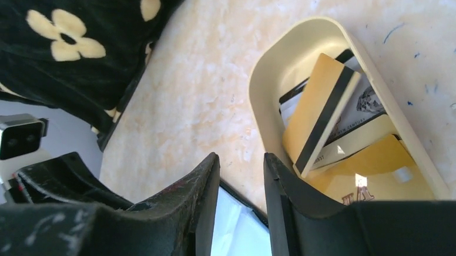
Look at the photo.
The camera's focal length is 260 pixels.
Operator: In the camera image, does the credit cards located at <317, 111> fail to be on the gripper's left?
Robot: Yes
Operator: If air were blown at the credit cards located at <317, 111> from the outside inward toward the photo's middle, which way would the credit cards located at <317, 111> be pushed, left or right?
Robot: Left
